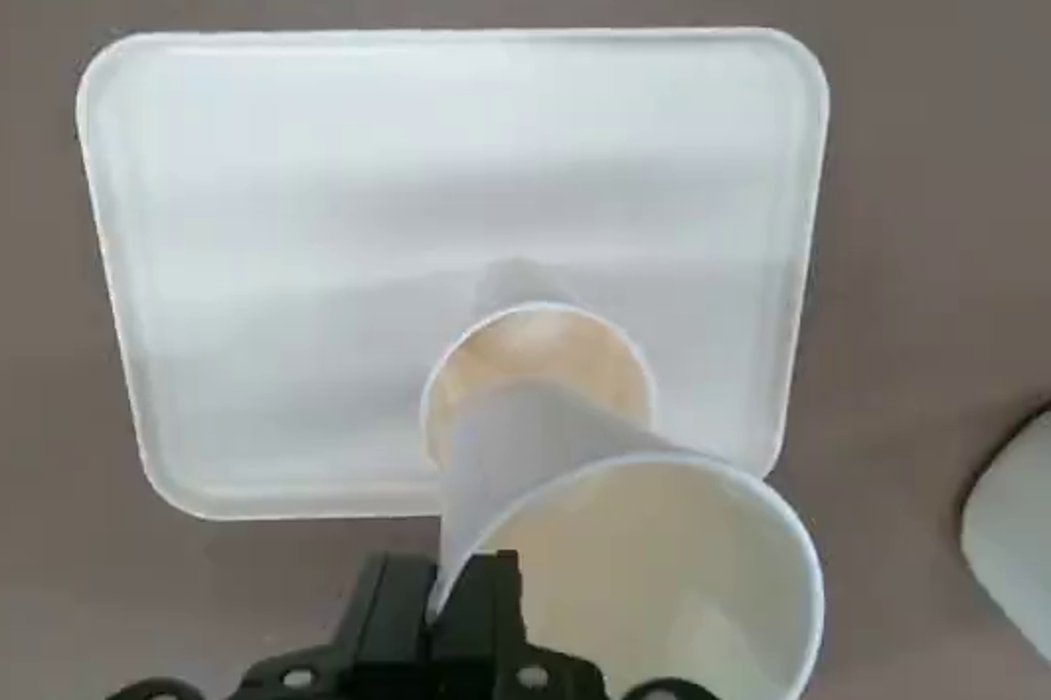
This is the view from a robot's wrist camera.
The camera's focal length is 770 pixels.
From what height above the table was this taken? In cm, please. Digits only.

33

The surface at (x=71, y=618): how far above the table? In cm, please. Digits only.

0

